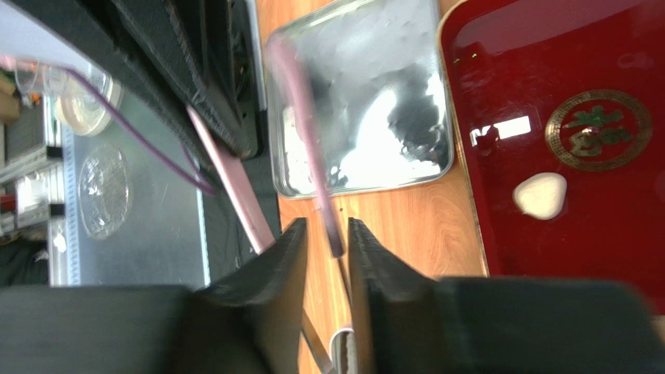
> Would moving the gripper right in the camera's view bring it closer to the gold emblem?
yes
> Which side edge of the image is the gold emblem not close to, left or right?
left
